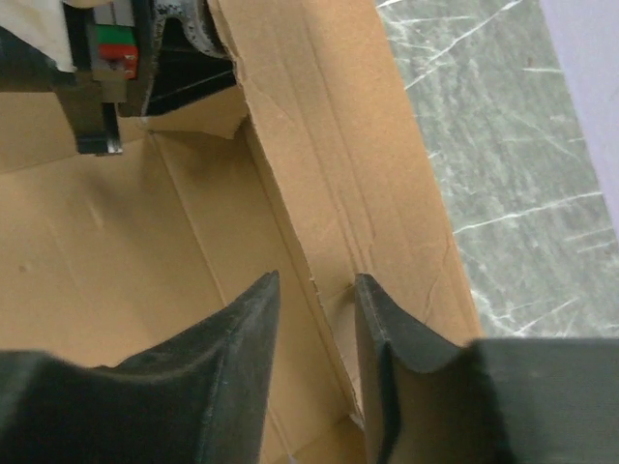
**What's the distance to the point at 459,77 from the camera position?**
15.5 in

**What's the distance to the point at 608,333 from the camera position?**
18.8 in

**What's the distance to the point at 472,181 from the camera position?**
15.7 in

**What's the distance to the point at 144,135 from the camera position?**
11.2 in

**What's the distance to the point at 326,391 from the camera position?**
13.1 in

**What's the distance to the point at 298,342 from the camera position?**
12.8 in

